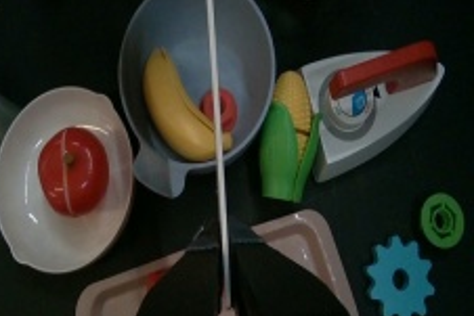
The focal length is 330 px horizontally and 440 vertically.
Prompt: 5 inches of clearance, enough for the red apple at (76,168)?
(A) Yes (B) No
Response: (A) Yes

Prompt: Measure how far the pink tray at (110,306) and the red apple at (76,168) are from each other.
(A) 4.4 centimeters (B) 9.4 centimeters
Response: (B) 9.4 centimeters

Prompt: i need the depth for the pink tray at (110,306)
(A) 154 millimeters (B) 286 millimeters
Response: (B) 286 millimeters

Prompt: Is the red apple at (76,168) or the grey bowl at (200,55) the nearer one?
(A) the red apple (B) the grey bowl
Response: (A) the red apple

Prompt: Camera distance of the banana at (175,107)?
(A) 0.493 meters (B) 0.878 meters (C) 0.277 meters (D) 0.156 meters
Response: (C) 0.277 meters

